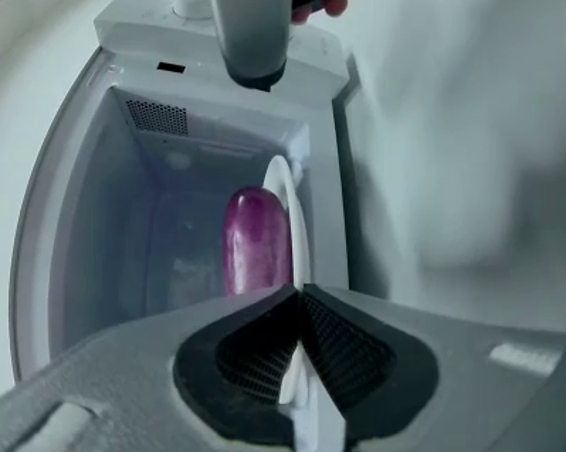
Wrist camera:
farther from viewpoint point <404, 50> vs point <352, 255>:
point <352, 255>
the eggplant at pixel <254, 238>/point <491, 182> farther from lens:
the eggplant at pixel <254, 238>
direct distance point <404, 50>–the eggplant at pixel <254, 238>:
19 centimetres
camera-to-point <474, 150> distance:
9 centimetres
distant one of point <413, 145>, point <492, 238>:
point <413, 145>
